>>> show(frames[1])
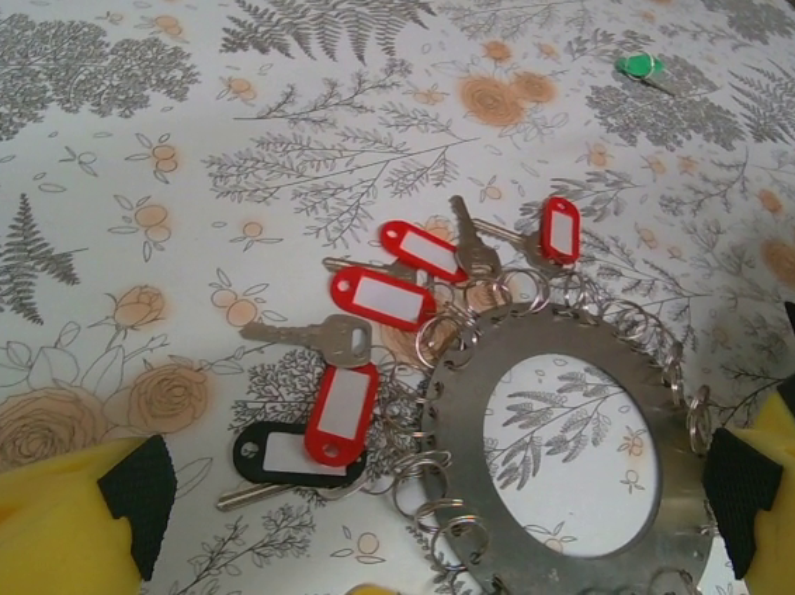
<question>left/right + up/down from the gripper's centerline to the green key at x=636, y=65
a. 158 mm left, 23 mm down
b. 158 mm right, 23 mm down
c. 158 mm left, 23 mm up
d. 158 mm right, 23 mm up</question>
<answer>d</answer>
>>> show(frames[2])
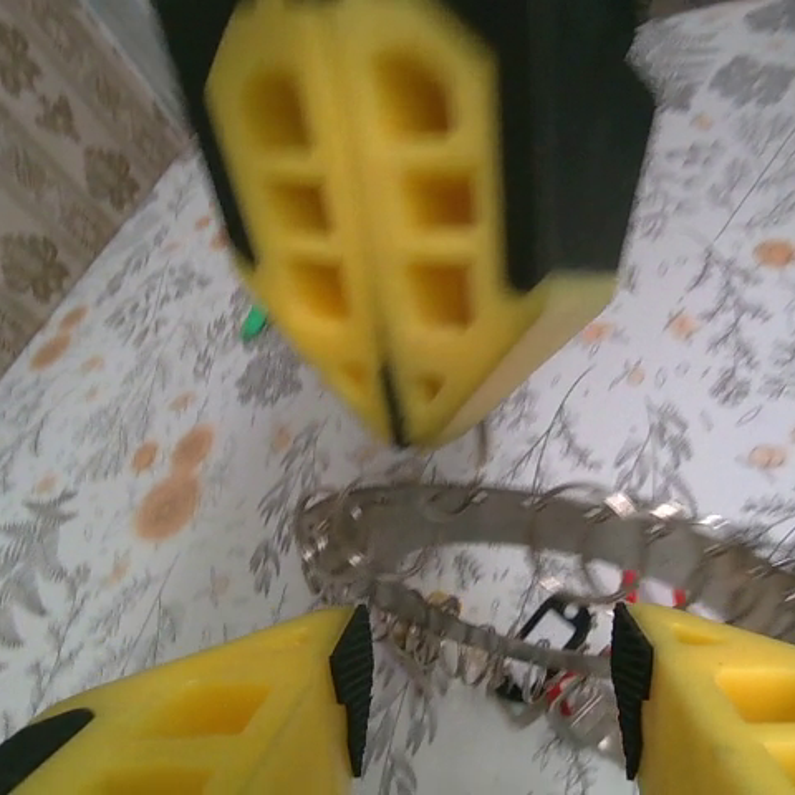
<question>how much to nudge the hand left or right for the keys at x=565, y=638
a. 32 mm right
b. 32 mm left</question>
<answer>a</answer>
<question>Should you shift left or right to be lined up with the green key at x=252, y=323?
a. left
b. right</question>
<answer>a</answer>
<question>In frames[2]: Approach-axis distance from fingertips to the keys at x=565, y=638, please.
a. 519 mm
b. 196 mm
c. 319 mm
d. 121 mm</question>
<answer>d</answer>
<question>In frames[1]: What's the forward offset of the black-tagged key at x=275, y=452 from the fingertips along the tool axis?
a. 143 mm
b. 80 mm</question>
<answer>b</answer>
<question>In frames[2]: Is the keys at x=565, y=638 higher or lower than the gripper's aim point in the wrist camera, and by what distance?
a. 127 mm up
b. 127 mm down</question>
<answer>b</answer>
